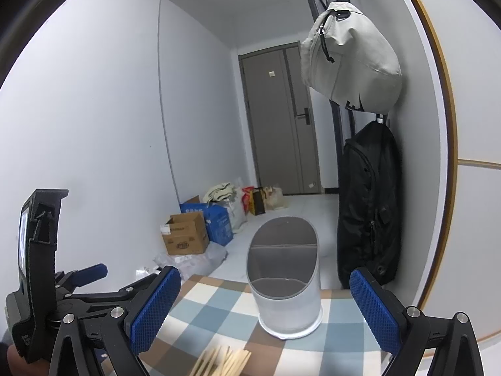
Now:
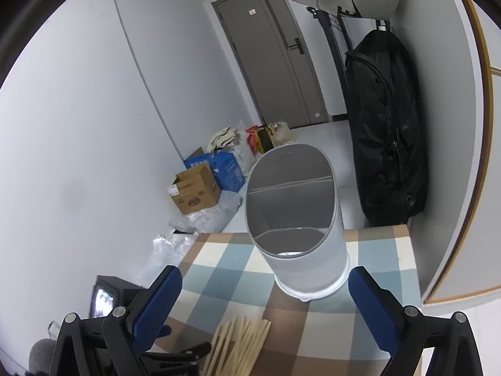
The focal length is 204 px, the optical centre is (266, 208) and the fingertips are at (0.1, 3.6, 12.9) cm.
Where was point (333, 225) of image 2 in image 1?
[313, 281]
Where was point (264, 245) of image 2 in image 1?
[257, 287]
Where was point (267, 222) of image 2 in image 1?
[260, 271]
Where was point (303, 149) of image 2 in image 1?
[297, 221]
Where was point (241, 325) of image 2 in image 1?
[225, 353]
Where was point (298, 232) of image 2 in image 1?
[285, 282]
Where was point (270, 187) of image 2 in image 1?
[268, 246]
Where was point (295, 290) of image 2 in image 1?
[274, 330]
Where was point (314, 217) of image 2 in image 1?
[298, 273]
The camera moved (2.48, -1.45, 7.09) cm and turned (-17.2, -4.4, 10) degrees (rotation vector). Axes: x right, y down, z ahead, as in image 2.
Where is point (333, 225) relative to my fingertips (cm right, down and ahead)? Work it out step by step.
Same point in image 1: (313, 281)
Lens distortion: too large to triangulate
Depth ≈ 19.2 cm
Right of the camera ≈ 6.6 cm
Down from the camera ≈ 1.7 cm
From the fingertips = (right, down, depth) - fingertips = (6.6, 1.7, 19.2) - (0.1, 3.6, 12.9) = (6.5, -1.9, 6.3) cm
Between the fingers? no
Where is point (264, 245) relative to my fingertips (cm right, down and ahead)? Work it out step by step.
Same point in image 1: (257, 287)
Lens distortion: too large to triangulate
Depth ≈ 22.3 cm
Right of the camera = (x - centre x) · depth / focal length = (264 - 266) · 22.3 / 204 = -0.2 cm
Down from the camera = (y - centre y) · depth / focal length = (245 - 208) · 22.3 / 204 = 4.0 cm
From the fingertips = (right, down, depth) - fingertips = (-0.2, 4.0, 22.3) - (0.1, 3.6, 12.9) = (-0.3, 0.4, 9.4) cm
Between the fingers? no
